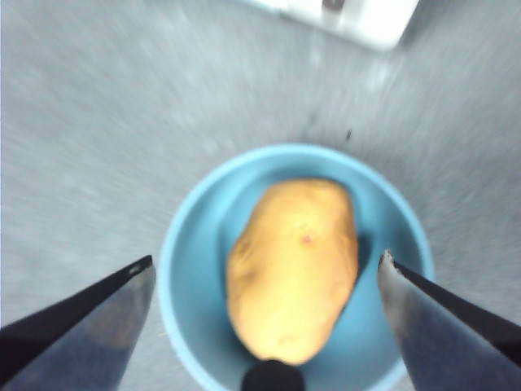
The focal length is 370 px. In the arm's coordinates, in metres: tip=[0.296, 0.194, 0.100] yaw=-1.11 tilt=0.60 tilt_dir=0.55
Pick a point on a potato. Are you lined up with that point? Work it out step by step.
Potato: pixel (291, 270)
Where the gripper would land if it went straight down: (270, 268)
Offset right in the image: about 0.010 m
Offset up in the image: about 0.000 m
Image right, in the arm's axes = (cos(yaw), sin(yaw)) = (cos(-1.11), sin(-1.11)) = (0.445, -0.896)
Image up, in the arm's axes = (-sin(yaw), cos(yaw)) = (0.896, 0.445)
Move = offset right * image right + offset up * image up = 0.010 * (0.445, -0.896) + 0.000 * (0.896, 0.445) = (0.004, -0.009) m
Goal = tip + move = (0.296, 0.194) + (0.004, -0.009) = (0.300, 0.185) m
Distance to move = sqrt(0.004^2 + (-0.009)^2) = 0.010 m
Lined up (within 0.02 m)? 0.010 < 0.02, so yes
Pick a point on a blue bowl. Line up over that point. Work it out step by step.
Blue bowl: pixel (361, 358)
Where the gripper would land if it went straight down: (270, 268)
Offset right in the image: about 0.044 m
Offset up in the image: about -0.042 m
Image right, in the arm's axes = (cos(yaw), sin(yaw)) = (cos(-1.11), sin(-1.11)) = (0.445, -0.896)
Image up, in the arm's axes = (-sin(yaw), cos(yaw)) = (0.896, 0.445)
Move = offset right * image right + offset up * image up = 0.044 * (0.445, -0.896) + (-0.042) * (0.896, 0.445) = (-0.018, -0.058) m
Goal = tip + move = (0.296, 0.194) + (-0.018, -0.058) = (0.278, 0.136) m
Distance to move = sqrt((-0.018)^2 + (-0.058)^2) = 0.061 m
Lined up before moving (within 0.02 m)? 0.061 >= 0.02, so no
